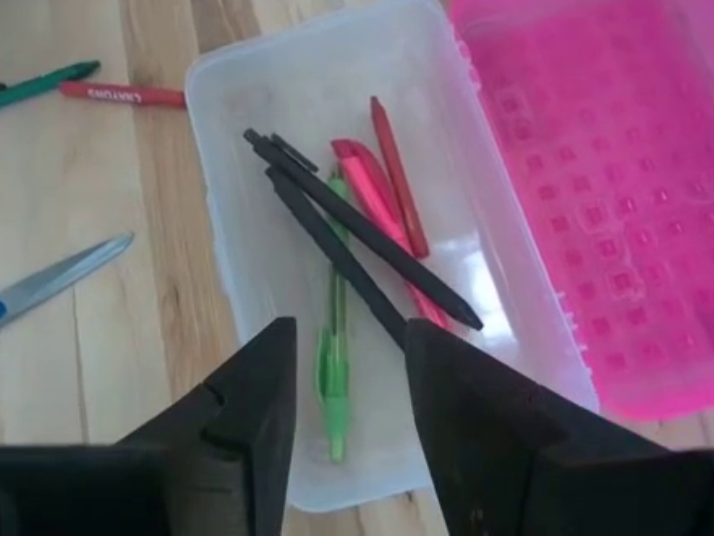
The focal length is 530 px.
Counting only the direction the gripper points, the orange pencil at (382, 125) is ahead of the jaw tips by 18.0 centimetres.
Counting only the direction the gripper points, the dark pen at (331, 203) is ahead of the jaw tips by 14.5 centimetres.
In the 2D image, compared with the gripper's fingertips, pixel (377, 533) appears lower.
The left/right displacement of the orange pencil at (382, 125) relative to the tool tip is 3.0 centimetres right.
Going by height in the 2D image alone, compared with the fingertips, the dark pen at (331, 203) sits higher.
